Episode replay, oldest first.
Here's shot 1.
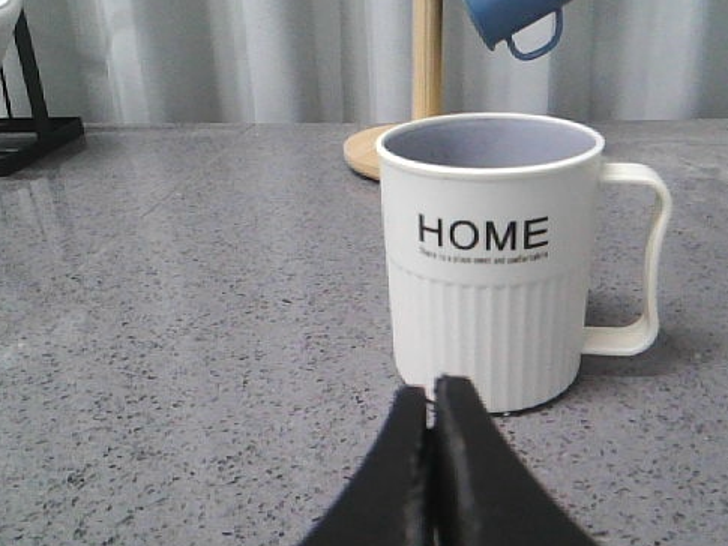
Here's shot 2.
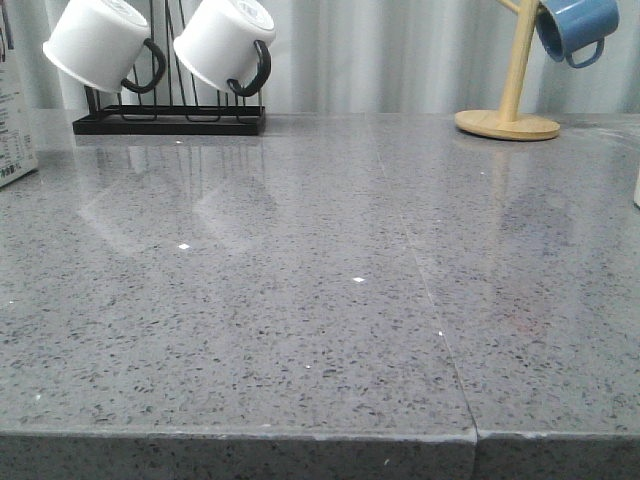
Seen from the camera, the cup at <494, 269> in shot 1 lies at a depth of 0.24 m.
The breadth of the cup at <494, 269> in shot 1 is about 0.10 m.
